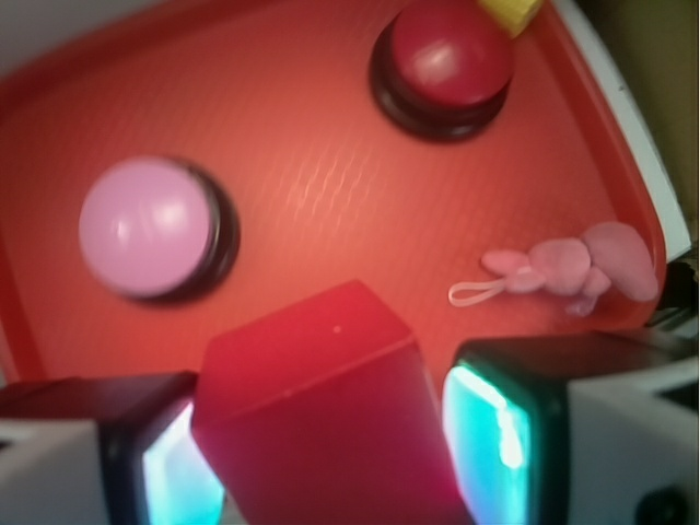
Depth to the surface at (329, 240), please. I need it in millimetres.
219 millimeters.

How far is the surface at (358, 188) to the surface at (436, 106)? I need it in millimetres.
64 millimeters.

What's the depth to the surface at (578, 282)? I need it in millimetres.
192 millimeters.

